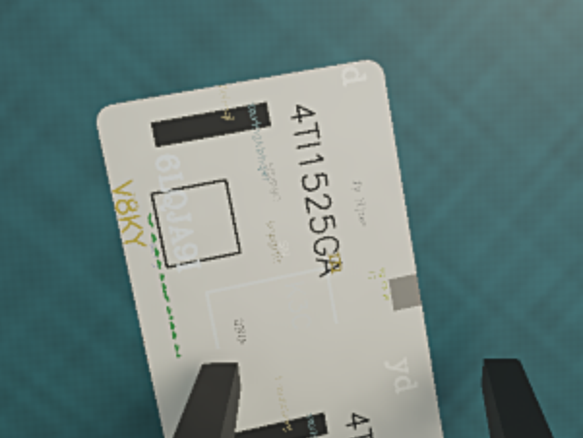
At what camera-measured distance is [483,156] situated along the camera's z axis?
0.15 m

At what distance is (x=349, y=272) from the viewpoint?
0.15 metres

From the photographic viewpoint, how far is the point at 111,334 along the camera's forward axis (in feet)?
0.50

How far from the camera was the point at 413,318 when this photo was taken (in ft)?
0.50

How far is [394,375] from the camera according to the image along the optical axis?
15.5 cm

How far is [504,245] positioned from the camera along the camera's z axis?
0.15 meters

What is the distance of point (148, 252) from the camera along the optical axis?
0.482 ft

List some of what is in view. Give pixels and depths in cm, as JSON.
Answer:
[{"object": "card", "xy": [281, 278], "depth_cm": 14.9}]

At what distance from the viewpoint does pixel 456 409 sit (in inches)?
6.24
